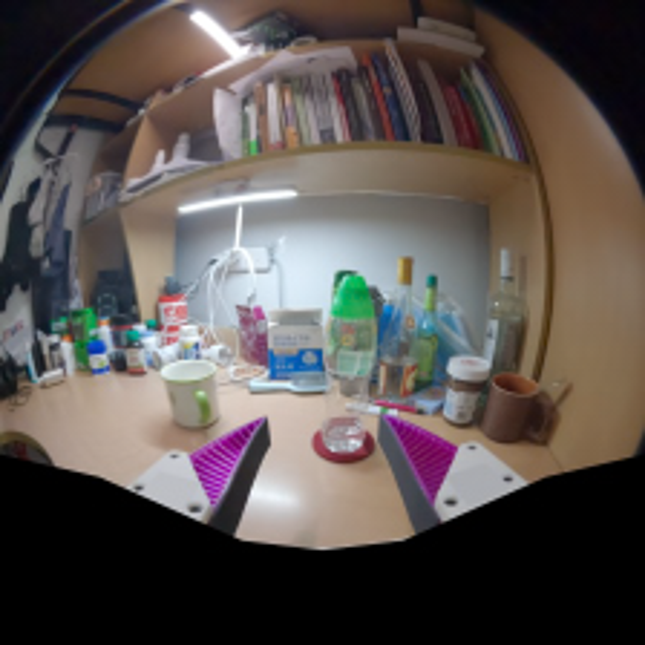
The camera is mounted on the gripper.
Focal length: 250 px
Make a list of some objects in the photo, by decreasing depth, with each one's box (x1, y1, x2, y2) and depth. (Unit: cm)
- blue and white box: [268, 308, 325, 380]; 54.5 cm
- green glass bottle: [415, 274, 438, 392]; 47.8 cm
- clear glass bottle: [484, 248, 527, 374]; 37.8 cm
- book: [282, 81, 299, 150]; 36.3 cm
- white mug: [161, 360, 219, 426]; 32.0 cm
- red round coaster: [311, 432, 374, 464]; 30.2 cm
- brown mug: [481, 371, 556, 443]; 26.9 cm

